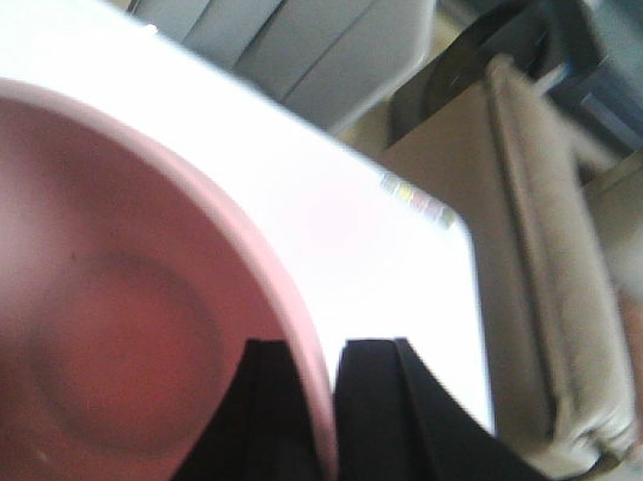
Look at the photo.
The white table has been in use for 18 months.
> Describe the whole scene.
A round, pink, bowl-like container is very close to the camera, with dark gripper fingers at the bottom edge of the picture. Behind it is a white tabletop, and beyond that are a tan padded piece that looks like furniture and some blurry grey and dark shapes.
> closest to cam between the spot at 593,366 and the pink bowl at 93,347?
the pink bowl at 93,347
> Please report how much more distance separates the camera from the spot at 335,113 than from the spot at 114,312.
1.053 meters
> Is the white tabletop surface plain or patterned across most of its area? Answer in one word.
Plain
> Judging from the image, how far is the spot at 182,426 from the pink bowl at 93,347?
0.034 meters
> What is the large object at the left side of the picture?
It is a round pink container that looks like a bowl.
> What depth does the camera see the spot at 182,426 at?
0.167 meters
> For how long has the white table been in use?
18 months
